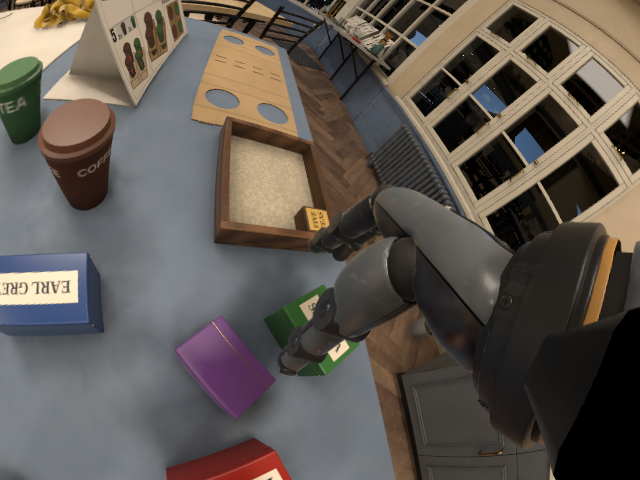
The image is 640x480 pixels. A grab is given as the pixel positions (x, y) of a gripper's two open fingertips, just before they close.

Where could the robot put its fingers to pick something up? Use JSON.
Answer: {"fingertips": [[191, 392], [247, 344]]}

